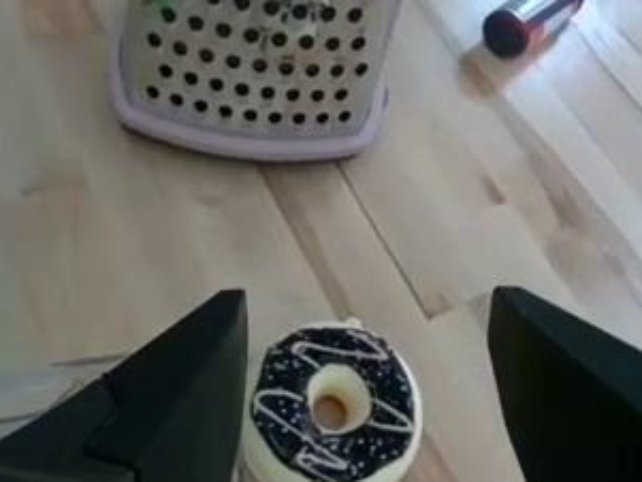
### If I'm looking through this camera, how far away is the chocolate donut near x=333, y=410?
31.4 cm

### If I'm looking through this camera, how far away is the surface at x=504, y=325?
10.0 cm

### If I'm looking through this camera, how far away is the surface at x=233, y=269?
35.7 cm

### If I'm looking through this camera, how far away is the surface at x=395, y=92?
43.7 cm

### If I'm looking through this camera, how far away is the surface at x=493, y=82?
46.1 cm

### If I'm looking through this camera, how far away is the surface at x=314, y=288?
36.1 cm

